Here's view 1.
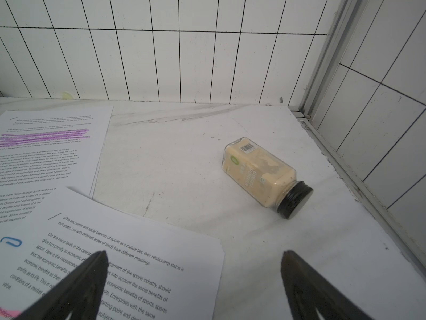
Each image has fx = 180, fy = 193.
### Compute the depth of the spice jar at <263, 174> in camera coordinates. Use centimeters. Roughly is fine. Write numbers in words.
Twenty-one centimetres.

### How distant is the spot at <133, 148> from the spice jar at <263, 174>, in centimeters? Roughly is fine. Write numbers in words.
Twenty-one centimetres.

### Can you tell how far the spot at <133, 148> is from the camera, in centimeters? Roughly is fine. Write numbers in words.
Twenty-nine centimetres.

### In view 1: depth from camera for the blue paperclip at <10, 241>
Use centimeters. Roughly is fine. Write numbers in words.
Sixteen centimetres.

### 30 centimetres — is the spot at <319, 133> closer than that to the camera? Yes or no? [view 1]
No.

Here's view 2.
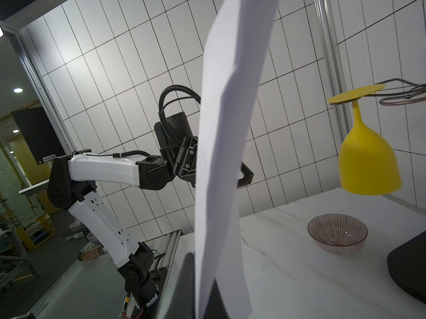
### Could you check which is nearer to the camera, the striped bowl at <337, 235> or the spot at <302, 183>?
The striped bowl at <337, 235>.

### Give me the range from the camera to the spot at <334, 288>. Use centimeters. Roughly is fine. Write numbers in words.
Thirty-nine centimetres.

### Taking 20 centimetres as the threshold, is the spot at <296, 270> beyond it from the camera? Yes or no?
Yes.

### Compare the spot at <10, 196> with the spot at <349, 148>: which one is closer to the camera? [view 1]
The spot at <10, 196>.

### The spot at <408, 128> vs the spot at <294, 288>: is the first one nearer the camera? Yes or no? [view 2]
No.

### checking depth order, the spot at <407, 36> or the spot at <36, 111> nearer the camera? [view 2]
The spot at <407, 36>.

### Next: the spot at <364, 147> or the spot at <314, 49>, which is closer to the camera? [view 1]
The spot at <364, 147>.

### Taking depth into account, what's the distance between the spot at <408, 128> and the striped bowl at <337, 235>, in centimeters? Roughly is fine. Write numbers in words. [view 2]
Thirty-one centimetres.

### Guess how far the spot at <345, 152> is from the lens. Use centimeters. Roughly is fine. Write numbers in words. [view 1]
Thirty-seven centimetres.

